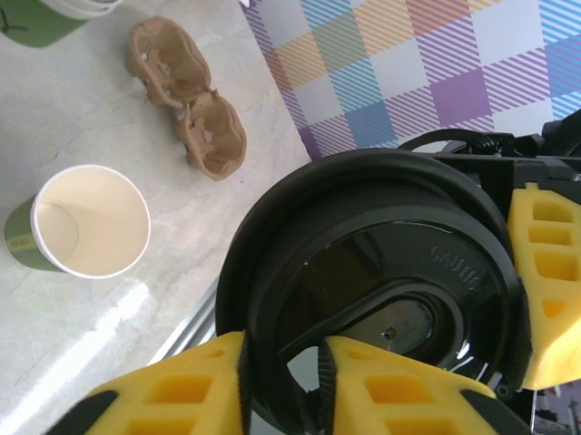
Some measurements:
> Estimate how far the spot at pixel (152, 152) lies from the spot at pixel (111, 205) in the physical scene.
15.2cm.
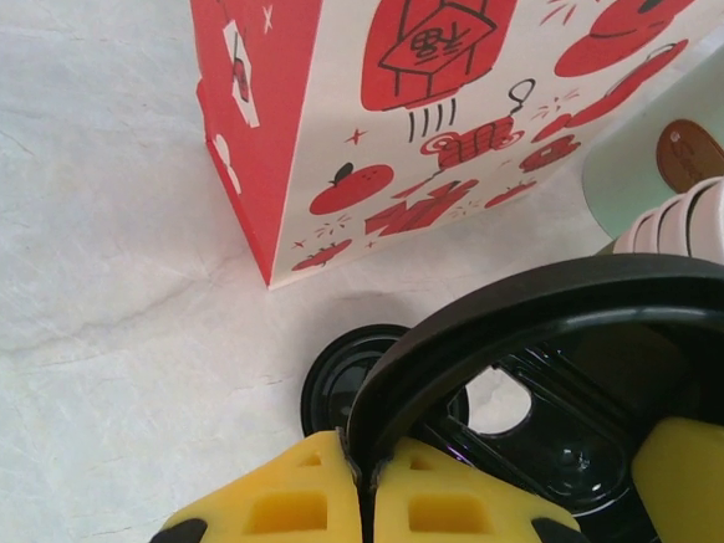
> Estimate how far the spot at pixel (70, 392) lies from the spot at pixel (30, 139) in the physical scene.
15.4cm.
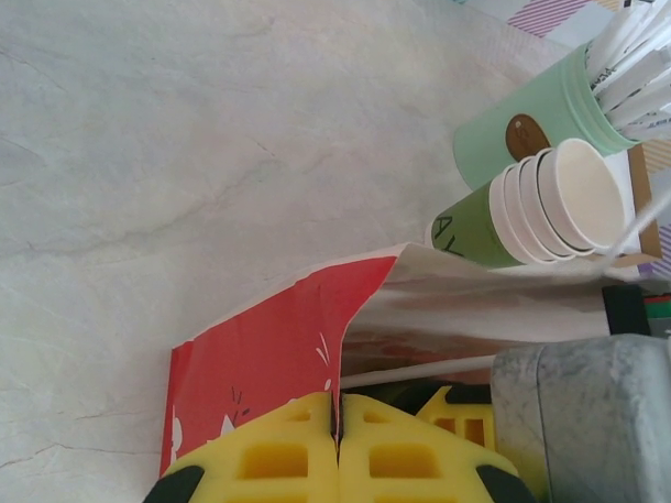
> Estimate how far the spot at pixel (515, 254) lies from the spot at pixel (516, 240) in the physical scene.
1.6cm.
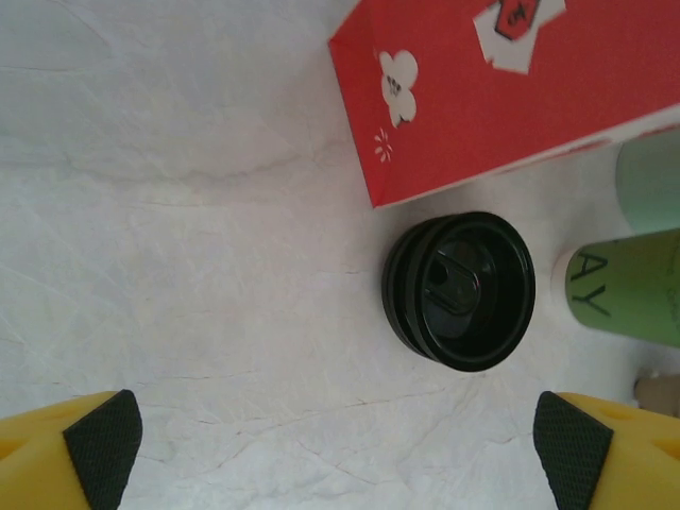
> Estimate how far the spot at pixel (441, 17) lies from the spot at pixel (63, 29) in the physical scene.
17.7cm.
